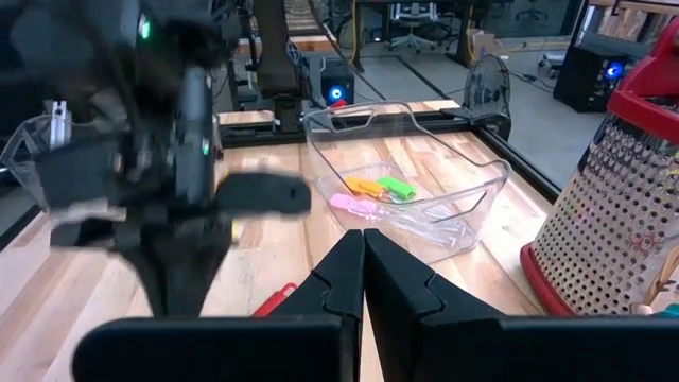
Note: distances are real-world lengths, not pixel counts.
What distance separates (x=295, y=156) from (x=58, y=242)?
0.404m

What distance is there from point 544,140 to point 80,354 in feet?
9.675

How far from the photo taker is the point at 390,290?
7.2cm

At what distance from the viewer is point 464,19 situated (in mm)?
4401

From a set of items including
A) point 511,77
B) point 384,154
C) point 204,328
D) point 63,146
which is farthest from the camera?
point 511,77

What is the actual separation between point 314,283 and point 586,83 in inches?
146.97

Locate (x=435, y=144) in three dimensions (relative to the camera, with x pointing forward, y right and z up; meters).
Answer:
(0.645, 0.183, 0.084)

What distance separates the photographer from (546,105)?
3128mm

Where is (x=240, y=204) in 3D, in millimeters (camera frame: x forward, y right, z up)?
(198, -56, -8)

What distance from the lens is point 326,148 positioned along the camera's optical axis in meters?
0.638

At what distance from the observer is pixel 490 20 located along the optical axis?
180.82 inches

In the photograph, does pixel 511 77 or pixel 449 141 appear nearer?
pixel 449 141

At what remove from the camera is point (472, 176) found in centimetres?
55.0

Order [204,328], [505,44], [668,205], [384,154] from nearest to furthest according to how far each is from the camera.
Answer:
[204,328] < [668,205] < [384,154] < [505,44]

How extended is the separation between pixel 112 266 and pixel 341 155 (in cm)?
37.5

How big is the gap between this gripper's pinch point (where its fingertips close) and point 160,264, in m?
0.164

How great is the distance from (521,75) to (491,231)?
4.129 metres

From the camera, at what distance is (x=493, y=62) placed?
2.419 metres

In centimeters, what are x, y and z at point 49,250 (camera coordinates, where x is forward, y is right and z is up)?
(41.8, -35.3, -7.5)

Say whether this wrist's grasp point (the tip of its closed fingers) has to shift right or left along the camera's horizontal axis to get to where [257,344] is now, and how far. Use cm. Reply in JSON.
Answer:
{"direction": "left", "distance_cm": 1.9}

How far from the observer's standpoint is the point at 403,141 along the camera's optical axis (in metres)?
0.658

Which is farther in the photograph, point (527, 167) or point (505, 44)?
point (505, 44)

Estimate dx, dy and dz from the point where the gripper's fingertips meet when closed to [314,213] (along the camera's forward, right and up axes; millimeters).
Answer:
(365, -42, -14)

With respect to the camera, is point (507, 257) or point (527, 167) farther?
point (527, 167)

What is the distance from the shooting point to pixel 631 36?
304.4 cm

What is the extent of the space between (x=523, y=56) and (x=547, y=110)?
194.5 centimetres

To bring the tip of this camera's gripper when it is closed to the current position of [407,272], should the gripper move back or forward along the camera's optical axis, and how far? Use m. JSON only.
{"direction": "back", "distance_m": 0.035}
